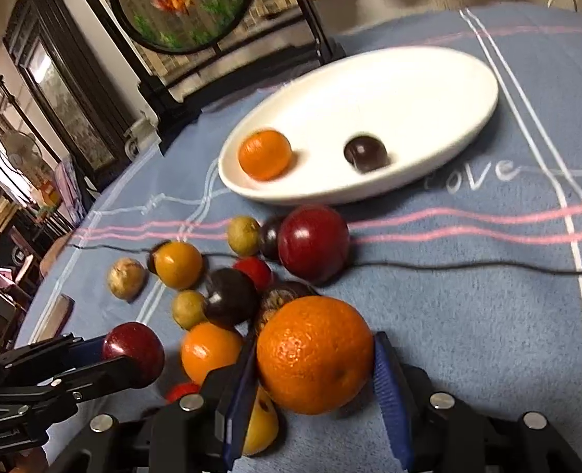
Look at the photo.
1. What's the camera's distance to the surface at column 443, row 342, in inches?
4.8 in.
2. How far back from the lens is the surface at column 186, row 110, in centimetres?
57.3 cm.
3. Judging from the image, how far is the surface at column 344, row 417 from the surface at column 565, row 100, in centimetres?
They're about 27.5 cm apart.
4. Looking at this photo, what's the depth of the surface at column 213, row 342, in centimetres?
Close to 15.0 cm.
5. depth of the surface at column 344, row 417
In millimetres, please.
Estimated at 121 mm.
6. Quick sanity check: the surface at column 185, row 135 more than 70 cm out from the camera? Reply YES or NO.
NO
